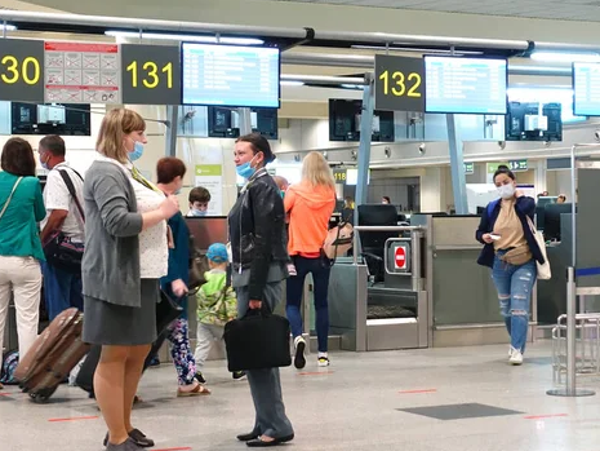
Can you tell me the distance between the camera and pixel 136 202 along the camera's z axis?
17.9ft

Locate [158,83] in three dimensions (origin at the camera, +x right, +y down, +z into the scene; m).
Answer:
(-1.24, -1.24, 10.45)

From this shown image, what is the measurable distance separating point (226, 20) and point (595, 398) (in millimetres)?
9444

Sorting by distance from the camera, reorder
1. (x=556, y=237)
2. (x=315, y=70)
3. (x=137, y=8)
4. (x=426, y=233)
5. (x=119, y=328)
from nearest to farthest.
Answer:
(x=119, y=328) → (x=426, y=233) → (x=556, y=237) → (x=137, y=8) → (x=315, y=70)

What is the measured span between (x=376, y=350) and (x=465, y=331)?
99cm

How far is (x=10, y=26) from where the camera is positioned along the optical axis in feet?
33.2

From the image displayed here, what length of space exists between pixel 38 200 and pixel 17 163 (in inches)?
10.9

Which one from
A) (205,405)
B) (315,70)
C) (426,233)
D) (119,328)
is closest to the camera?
(119,328)

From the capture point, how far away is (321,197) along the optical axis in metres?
8.91

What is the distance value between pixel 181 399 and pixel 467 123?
1355 cm

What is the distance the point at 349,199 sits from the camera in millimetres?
16200

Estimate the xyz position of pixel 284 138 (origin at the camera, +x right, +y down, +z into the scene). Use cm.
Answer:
(-38, -214, 2963)

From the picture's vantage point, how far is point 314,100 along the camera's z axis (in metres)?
24.5

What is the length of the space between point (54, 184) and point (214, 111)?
9707 mm

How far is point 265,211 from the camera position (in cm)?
577

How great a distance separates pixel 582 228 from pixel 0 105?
1121cm

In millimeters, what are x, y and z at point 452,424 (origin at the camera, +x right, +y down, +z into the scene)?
(829, 1082, 6493)

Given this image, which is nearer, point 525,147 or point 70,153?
point 70,153

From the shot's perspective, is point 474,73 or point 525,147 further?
point 525,147

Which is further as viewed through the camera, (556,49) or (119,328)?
(556,49)

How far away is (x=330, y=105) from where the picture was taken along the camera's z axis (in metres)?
15.8

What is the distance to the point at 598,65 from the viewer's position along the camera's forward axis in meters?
12.7

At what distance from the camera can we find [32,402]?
7.49m
